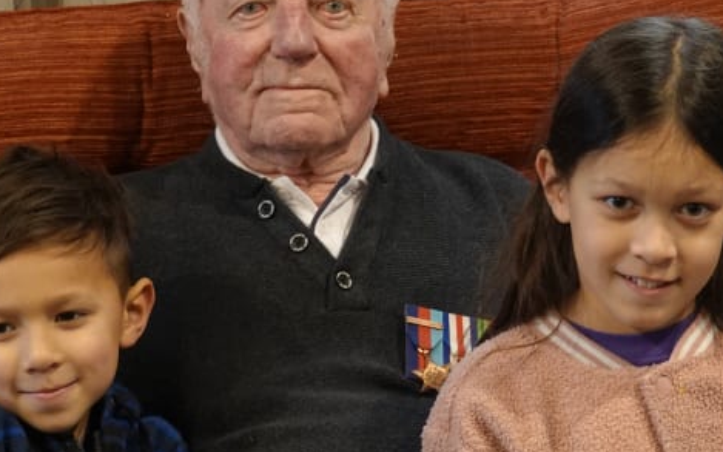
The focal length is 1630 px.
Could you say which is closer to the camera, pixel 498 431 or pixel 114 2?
pixel 498 431

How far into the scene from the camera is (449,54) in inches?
76.6

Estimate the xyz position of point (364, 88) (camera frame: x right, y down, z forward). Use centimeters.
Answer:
(0, -15, 179)

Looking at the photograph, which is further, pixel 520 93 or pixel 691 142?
pixel 520 93

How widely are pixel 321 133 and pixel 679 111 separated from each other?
0.52 meters

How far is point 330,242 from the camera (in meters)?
1.76

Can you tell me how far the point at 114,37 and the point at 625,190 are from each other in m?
0.80

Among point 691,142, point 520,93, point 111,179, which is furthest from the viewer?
point 520,93

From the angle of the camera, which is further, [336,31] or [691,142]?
[336,31]

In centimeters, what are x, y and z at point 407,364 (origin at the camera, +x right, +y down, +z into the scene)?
(5, 14, 169)

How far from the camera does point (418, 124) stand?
195cm

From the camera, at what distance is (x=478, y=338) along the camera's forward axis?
5.58ft

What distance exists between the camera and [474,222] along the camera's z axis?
180 centimetres

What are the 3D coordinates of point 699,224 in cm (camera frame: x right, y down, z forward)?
(28, 0, 134)

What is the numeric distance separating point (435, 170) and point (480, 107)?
0.14 metres

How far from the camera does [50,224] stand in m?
1.49

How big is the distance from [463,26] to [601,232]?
65cm

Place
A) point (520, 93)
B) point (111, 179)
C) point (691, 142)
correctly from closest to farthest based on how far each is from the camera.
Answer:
1. point (691, 142)
2. point (111, 179)
3. point (520, 93)

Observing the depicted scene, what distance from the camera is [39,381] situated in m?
1.48

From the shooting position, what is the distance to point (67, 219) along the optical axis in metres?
1.50

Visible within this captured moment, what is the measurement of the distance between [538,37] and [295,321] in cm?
49

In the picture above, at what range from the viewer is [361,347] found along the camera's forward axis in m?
1.69

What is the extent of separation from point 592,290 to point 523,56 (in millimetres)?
571
